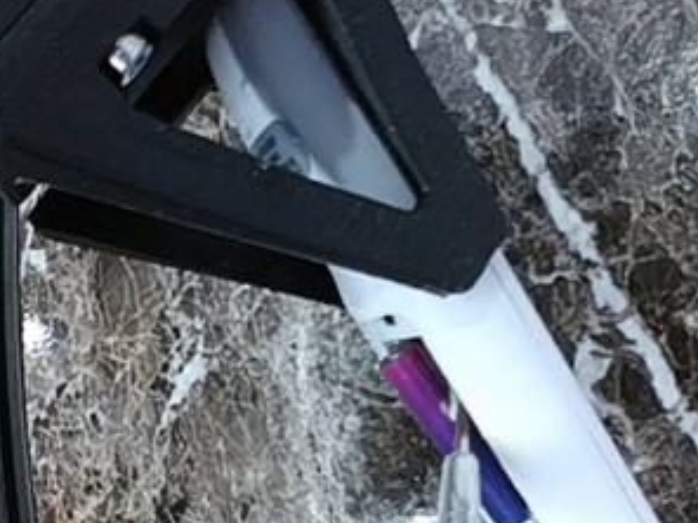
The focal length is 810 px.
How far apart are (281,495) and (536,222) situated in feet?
0.337

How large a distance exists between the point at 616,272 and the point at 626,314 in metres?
0.011

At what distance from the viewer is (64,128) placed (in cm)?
9.7

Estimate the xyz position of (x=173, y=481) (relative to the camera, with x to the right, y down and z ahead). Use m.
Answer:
(-0.055, 0.067, 0.241)

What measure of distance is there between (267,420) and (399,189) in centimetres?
12.0

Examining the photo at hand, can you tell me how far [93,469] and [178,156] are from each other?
18.7 centimetres

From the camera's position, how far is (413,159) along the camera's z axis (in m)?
0.123

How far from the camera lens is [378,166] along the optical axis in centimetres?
12.7

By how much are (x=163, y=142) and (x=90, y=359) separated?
0.184 meters

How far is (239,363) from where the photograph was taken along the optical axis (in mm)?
237

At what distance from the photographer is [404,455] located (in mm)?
205

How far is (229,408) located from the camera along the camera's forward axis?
23.5 cm

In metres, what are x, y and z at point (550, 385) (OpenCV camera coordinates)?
(0.035, 0.021, 0.135)

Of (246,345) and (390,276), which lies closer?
(390,276)

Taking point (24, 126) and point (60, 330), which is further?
point (60, 330)

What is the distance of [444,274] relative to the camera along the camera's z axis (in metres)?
0.126

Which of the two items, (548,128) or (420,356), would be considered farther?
(548,128)

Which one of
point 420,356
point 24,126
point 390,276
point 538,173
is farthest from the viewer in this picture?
point 538,173

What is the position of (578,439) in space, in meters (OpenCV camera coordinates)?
(0.040, 0.031, 0.135)

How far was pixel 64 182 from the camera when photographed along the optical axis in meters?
0.103

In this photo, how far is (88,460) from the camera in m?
0.262

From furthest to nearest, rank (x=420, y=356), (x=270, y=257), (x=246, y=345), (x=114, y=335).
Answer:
(x=114, y=335) → (x=246, y=345) → (x=270, y=257) → (x=420, y=356)
